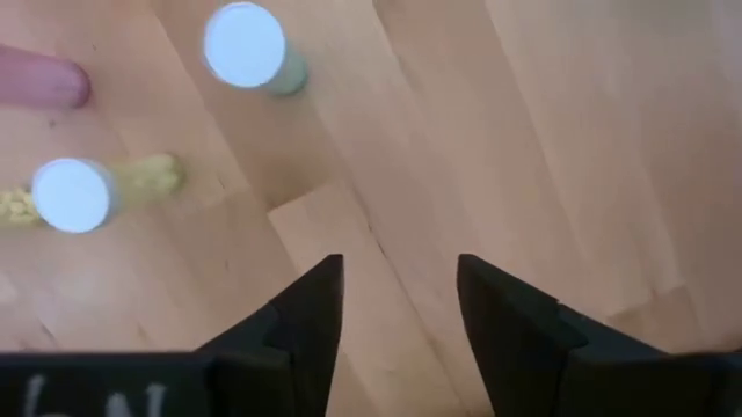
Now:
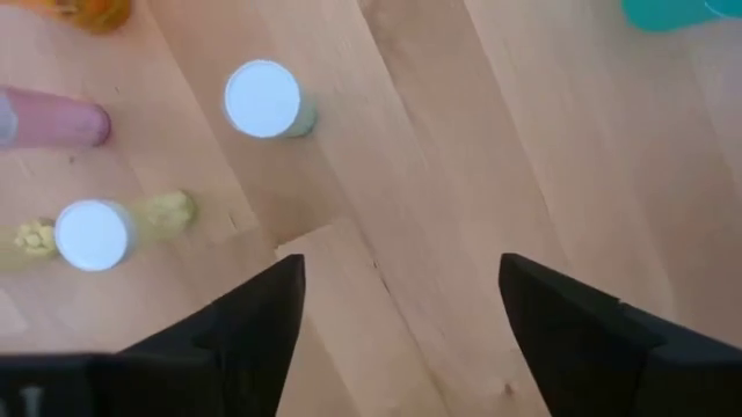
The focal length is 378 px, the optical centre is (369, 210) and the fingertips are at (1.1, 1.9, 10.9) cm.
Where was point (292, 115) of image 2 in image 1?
[277, 63]
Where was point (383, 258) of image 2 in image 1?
[379, 221]
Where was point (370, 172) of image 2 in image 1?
[365, 131]
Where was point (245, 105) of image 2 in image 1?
[226, 52]
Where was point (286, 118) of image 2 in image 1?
[271, 67]
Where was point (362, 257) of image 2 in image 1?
[357, 220]
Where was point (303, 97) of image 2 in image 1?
[290, 47]
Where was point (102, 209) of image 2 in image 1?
[81, 167]
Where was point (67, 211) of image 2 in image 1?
[45, 169]
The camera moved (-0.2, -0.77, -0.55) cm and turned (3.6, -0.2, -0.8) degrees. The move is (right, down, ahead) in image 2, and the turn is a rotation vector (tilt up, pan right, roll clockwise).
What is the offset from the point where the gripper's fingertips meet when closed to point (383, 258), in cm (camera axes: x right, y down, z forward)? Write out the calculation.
In image 1: (379, 221)
Lens distortion: small
Corrected for the turn = (379, 221) rotated by (-3.6, 0.2, 0.8) degrees = (380, 245)
Disparity in y = 245 - 258 = -13 px
Pixels from centre = 245 - 210 = 35 px
Depth = (focal length × move down - pixels from centre × move ahead) / disparity = (378 × (-0.77) - 35 × (-0.55)) / (-13) = (-291.06 - (-19.25)) / (-13) = -271.81 / (-13) = 20.9 cm
Right of the camera = (x - centre x) × depth / focal length = (383 - 369) × 20.9 / 378 = 0.8 cm
Down from the camera = (y - centre y) × depth / focal length = (258 - 210) × 20.9 / 378 = 2.7 cm
From the fingertips = (right, down, depth) - fingertips = (0.8, 2.7, 20.9) - (1.1, 1.9, 10.9) = (-0.3, 0.8, 10.0) cm
Between the fingers? no
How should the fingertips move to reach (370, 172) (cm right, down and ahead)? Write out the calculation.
In image 1: (365, 131)
Lens distortion: small
Corrected for the turn = (365, 131) rotated by (-3.6, 0.2, 0.8) degrees = (367, 155)
Disparity in y = 155 - 172 = -17 px
Pixels from centre = 155 - 210 = -55 px
Depth = (focal length × move down - pixels from centre × move ahead) / disparity = (378 × (-0.77) - (-55) × (-0.55)) / (-17) = (-291.06 - 30.25) / (-17) = -321.31 / (-17) = 18.9 cm
Right of the camera = (x - centre x) × depth / focal length = (370 - 369) × 18.9 / 378 = 0.0 cm
Down from the camera = (y - centre y) × depth / focal length = (172 - 210) × 18.9 / 378 = -1.9 cm
From the fingertips = (right, down, depth) - fingertips = (0.0, -1.9, 18.9) - (1.1, 1.9, 10.9) = (-1.1, -3.8, 8.0) cm
Between the fingers? no
